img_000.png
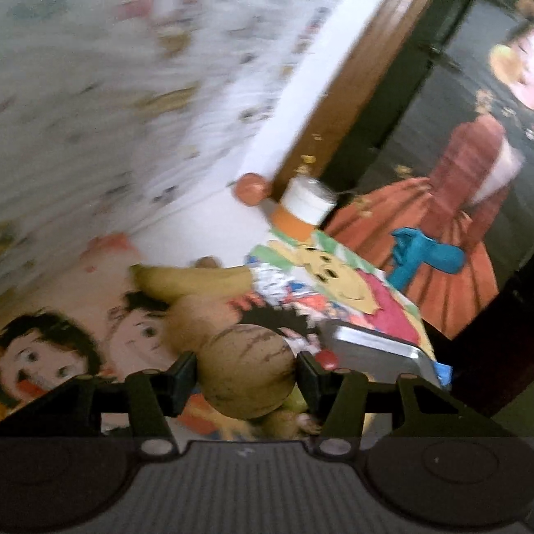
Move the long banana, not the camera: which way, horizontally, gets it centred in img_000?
Right.
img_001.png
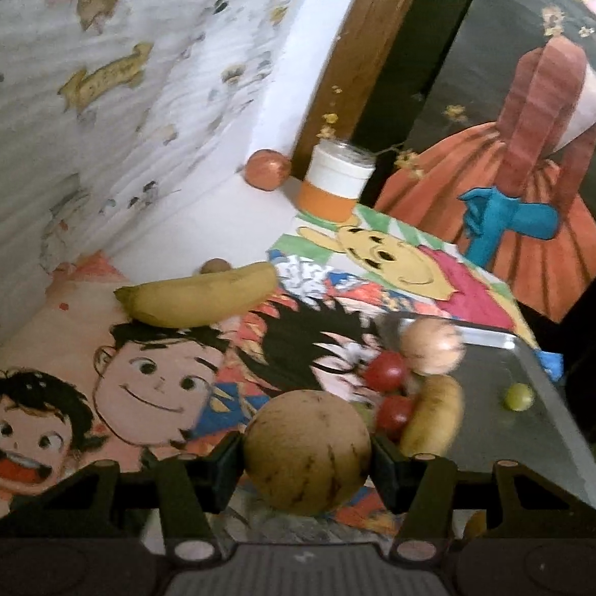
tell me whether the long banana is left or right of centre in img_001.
Left.
